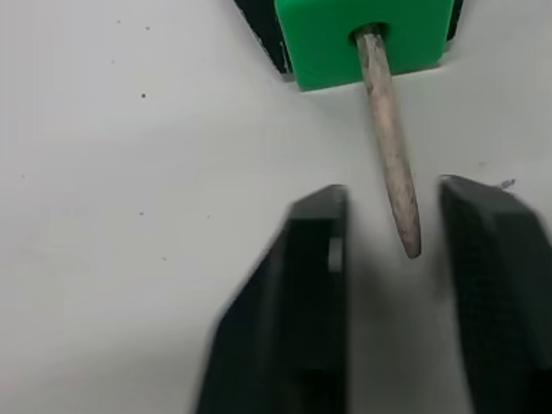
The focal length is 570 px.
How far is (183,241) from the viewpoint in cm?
10.5

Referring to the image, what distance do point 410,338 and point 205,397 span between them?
41 mm

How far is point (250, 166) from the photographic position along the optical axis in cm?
10.7

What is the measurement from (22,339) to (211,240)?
36 millimetres

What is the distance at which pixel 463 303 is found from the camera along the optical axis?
8.9cm

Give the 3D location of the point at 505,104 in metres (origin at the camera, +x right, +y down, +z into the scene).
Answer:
(0.044, -0.020, 0.104)

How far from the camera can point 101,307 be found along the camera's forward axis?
0.104m

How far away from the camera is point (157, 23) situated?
0.117 meters

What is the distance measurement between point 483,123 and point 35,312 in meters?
0.088

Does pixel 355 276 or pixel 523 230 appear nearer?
pixel 523 230

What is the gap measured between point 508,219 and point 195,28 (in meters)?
0.074

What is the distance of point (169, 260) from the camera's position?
0.342 ft

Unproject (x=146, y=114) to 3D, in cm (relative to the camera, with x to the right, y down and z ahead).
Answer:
(-2.5, -1.8, 11.2)

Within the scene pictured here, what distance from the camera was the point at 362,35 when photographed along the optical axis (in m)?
0.093

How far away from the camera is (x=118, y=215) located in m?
0.108

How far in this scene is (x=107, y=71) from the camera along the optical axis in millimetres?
116

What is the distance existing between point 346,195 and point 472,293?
0.028 m

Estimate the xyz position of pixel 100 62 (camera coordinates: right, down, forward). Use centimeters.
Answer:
(-3.5, -2.9, 11.6)

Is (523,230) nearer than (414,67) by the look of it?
Yes

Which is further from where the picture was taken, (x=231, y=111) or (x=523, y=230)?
(x=231, y=111)

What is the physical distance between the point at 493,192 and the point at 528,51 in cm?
3.6
